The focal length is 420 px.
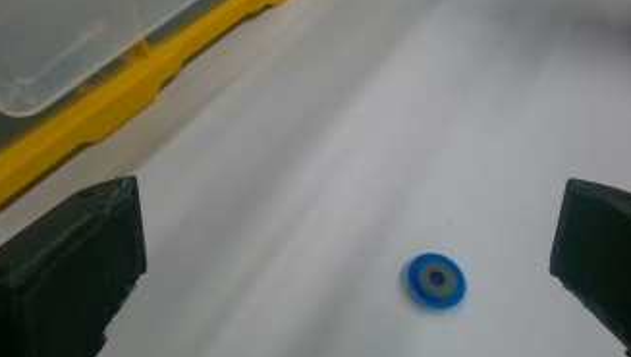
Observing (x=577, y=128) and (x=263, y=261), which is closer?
(x=263, y=261)

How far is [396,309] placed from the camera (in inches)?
8.22

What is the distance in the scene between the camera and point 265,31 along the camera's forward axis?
340mm

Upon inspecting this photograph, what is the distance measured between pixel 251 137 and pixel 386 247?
0.363 feet

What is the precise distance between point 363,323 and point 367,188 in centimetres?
8.0

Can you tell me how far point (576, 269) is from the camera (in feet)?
0.282

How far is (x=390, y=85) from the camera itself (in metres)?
0.308

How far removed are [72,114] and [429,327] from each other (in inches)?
9.01

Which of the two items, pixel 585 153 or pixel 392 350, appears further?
pixel 585 153

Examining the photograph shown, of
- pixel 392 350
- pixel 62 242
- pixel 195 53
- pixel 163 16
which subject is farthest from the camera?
pixel 195 53

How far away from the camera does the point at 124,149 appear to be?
261 millimetres

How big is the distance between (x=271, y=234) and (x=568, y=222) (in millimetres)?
164

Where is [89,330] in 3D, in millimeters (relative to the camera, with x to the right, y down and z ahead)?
(-37, 25, 68)

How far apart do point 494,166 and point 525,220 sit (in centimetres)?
4.0

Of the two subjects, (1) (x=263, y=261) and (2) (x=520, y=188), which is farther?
(2) (x=520, y=188)

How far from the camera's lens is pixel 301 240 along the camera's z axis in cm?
22.9

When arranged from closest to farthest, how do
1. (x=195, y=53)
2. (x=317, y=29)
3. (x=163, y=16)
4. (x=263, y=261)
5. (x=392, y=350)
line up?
(x=163, y=16), (x=392, y=350), (x=263, y=261), (x=195, y=53), (x=317, y=29)

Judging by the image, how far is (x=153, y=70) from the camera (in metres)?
0.272

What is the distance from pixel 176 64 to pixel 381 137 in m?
0.151

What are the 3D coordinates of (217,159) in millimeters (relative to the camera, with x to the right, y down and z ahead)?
(-61, -12, 260)

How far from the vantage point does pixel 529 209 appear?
0.812 feet

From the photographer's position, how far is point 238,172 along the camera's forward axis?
254 mm

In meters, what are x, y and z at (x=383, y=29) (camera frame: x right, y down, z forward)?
(0.057, -0.125, 0.349)
